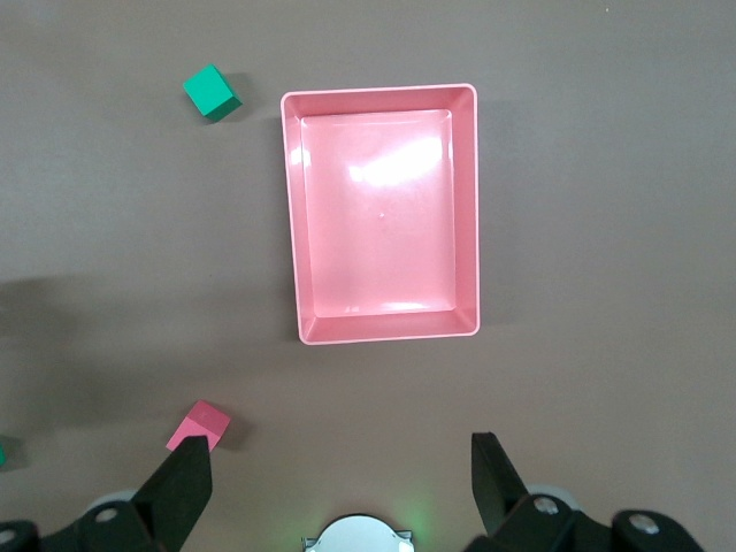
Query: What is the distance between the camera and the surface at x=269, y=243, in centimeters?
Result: 66.8
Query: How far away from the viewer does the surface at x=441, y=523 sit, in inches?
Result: 29.9
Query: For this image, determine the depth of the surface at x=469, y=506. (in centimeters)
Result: 75.4
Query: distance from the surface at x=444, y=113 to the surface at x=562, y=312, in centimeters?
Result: 35.5
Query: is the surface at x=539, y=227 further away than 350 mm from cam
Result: Yep.
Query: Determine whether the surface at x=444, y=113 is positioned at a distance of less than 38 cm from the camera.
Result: Nope.
